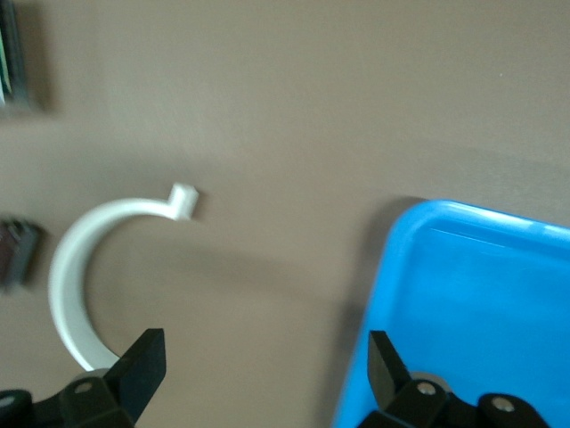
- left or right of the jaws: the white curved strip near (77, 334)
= left
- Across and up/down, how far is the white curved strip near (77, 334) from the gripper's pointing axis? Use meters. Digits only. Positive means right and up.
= [-0.173, -0.051]
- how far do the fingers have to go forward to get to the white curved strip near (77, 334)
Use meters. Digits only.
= 0.129
